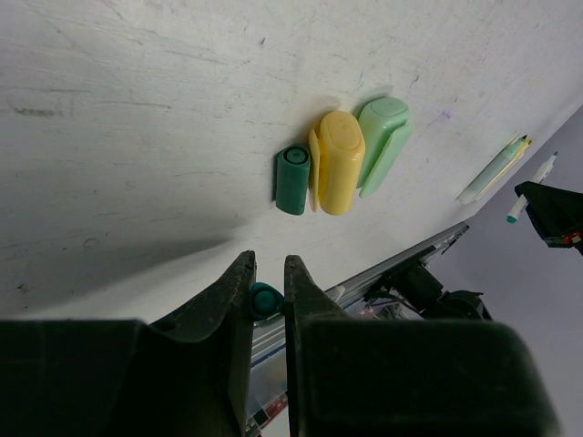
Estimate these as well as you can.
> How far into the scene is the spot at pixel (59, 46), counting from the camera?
6.3 cm
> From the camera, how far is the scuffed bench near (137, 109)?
8.2 cm
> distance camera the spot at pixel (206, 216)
13.0 cm
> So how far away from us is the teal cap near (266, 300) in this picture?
12.9 cm
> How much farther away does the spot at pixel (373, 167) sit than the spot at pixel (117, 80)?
8.0 cm
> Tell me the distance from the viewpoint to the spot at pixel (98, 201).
9.4 cm
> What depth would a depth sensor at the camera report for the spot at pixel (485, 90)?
23.0 cm
